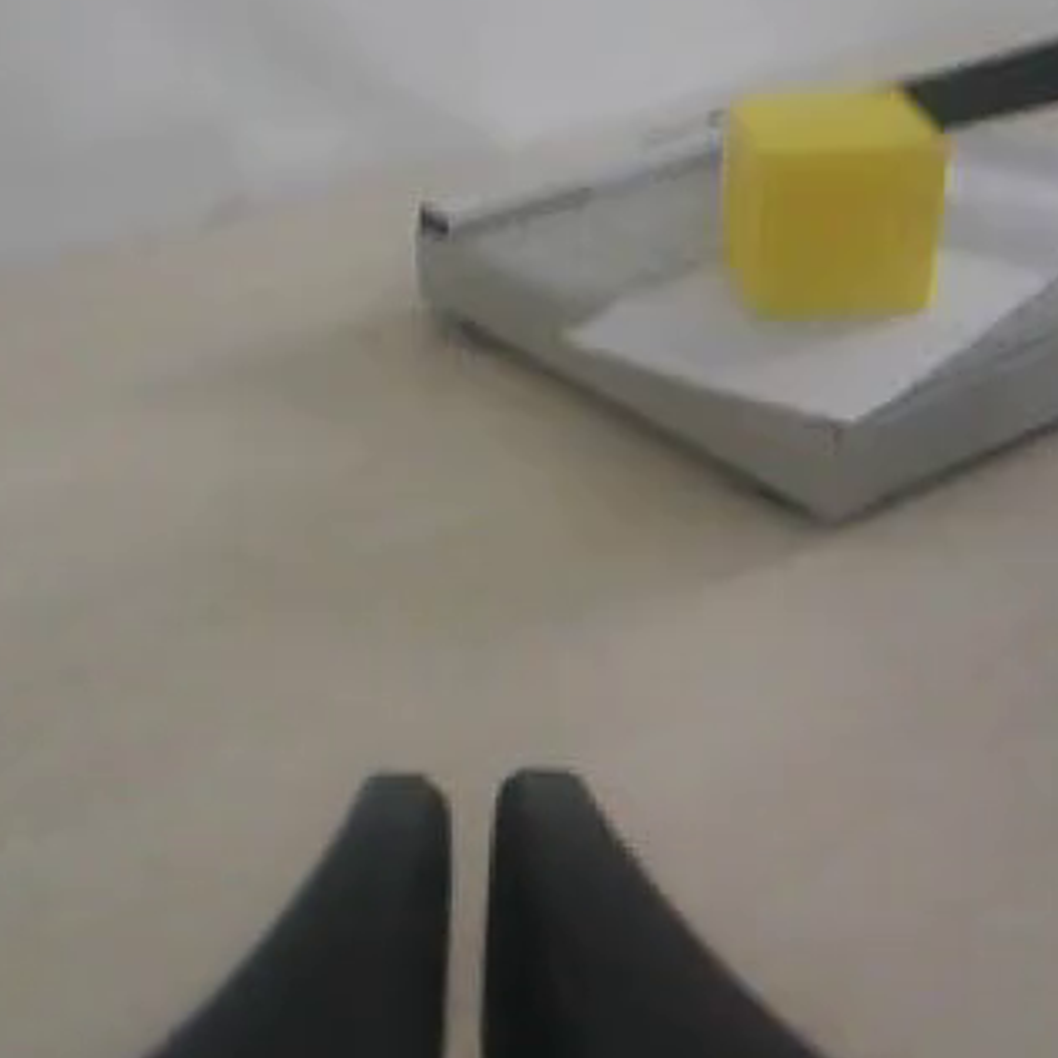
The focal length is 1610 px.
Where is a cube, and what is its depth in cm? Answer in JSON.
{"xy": [835, 179], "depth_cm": 52.1}
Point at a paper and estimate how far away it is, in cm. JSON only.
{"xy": [1029, 202], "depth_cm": 59.1}
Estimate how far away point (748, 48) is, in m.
0.881
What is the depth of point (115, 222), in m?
0.714
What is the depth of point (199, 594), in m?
0.478
